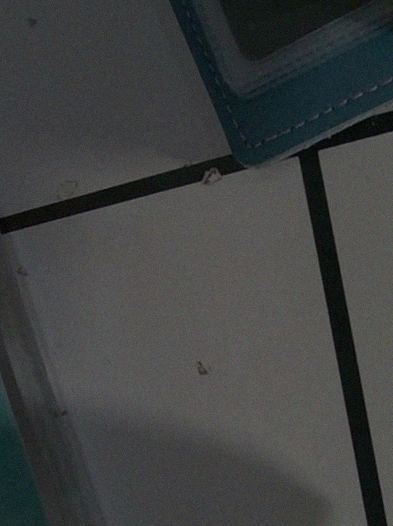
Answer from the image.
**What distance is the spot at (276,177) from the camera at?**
0.111 m

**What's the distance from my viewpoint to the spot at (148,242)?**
0.121 m

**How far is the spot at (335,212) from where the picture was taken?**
0.107 m

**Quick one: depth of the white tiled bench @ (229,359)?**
0.114 m

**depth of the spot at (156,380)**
0.120 m

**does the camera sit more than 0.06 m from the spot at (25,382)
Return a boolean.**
true

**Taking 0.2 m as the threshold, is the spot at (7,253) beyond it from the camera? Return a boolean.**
false

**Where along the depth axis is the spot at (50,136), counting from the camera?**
0.131 m

